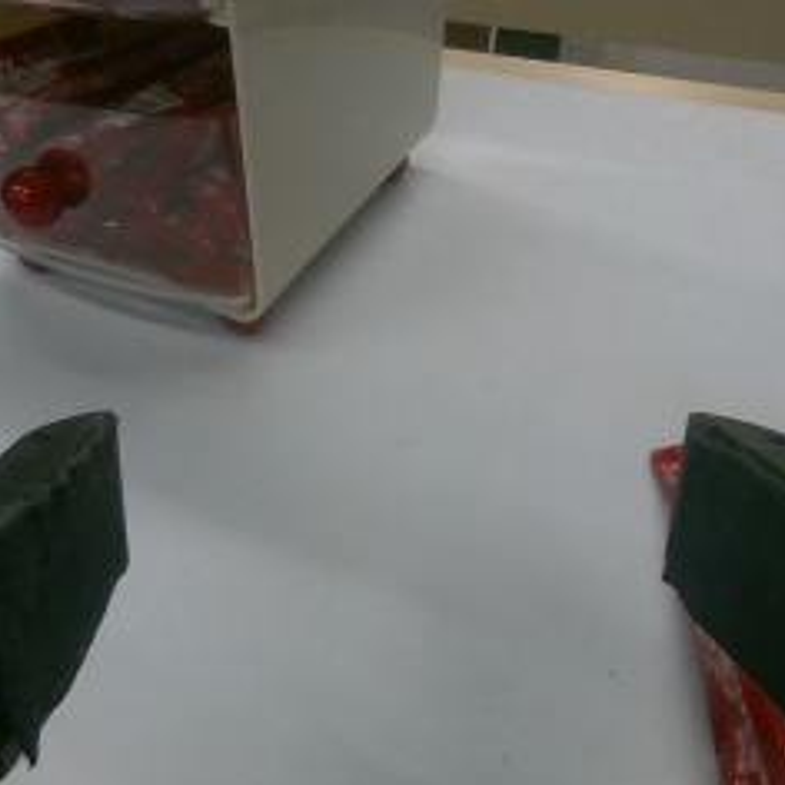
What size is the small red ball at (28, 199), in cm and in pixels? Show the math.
True size: about 1.5 cm
Endpoints: (11, 217), (49, 180)
Apparent size = sqrt((49 - 11)^2 + (217 - 180)^2) = 53 px
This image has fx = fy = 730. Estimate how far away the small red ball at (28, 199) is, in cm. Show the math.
Depth = focal length * true size / apparent size = 730 * 1.5 / 53 = 20.7 cm
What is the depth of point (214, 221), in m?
0.20
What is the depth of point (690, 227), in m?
0.29
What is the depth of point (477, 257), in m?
0.28
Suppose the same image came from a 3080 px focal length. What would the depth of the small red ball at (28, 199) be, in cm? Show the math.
Depth = focal length * true size / apparent size = 3080 * 1.5 / 53 = 87.2 cm
